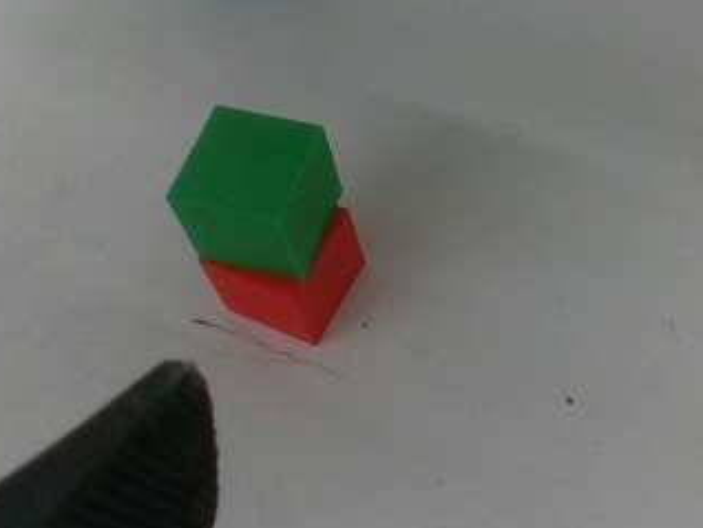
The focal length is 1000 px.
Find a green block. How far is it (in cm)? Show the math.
Location: (255, 188)
Endpoints: (181, 174), (332, 207)
Span in the image = √((332 - 181)² + (207 - 174)²) = 155 px
Real span ≈ 6.7 cm
Distance from the camera = focal length · real span / span in the image = 1000 · 6.7 / 155 = 43.2 cm
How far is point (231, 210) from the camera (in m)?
0.403
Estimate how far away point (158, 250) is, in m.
0.518
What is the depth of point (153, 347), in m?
0.485
